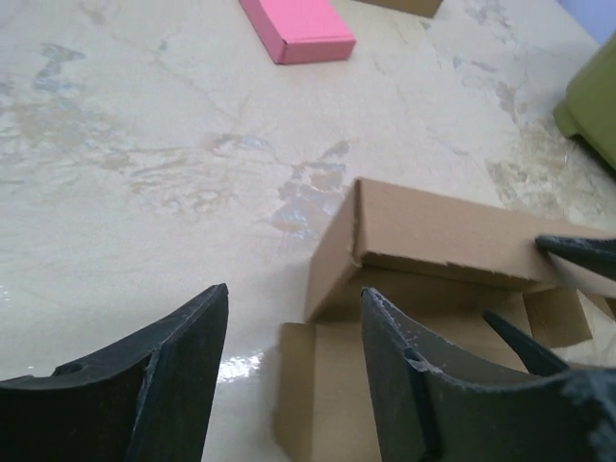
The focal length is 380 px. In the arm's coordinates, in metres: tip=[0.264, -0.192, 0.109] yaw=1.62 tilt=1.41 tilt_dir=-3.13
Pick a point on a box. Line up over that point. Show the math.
Box: at (300, 31)
Where the gripper would land: (263, 358)
Offset right in the image: about 0.010 m
Offset up in the image: about 0.305 m
Image right, in the arm's axes = (cos(yaw), sin(yaw)) = (cos(1.62), sin(1.62)) = (-0.049, 0.999)
Image up, in the arm's axes = (-sin(yaw), cos(yaw)) = (-0.999, -0.049)
Move = offset right * image right + offset up * image up = 0.010 * (-0.049, 0.999) + 0.305 * (-0.999, -0.049) = (-0.305, -0.005) m
New position = tip + move = (0.264, -0.192) + (-0.305, -0.005) = (-0.041, -0.197) m
Distance to move = sqrt((-0.305)^2 + (-0.005)^2) = 0.305 m
Lined up before moving (within 0.02 m)? 0.305 >= 0.02, so no
